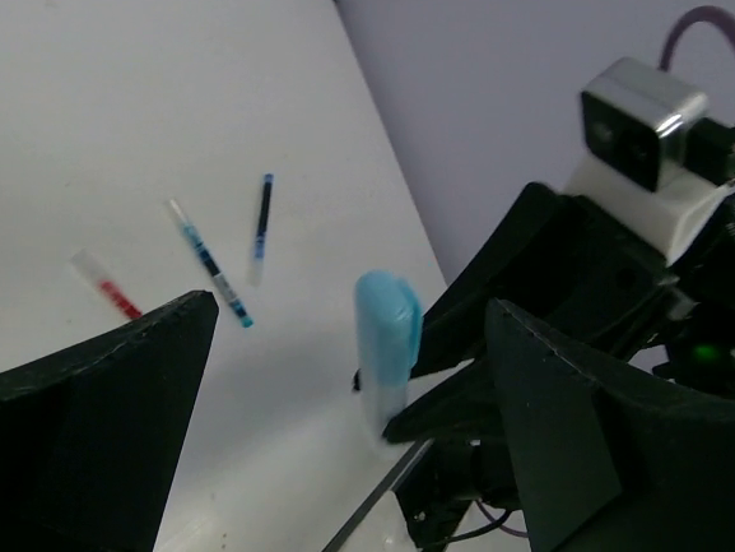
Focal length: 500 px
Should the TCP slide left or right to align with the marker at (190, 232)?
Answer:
Left
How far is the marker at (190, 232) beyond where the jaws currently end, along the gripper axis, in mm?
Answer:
226 millimetres
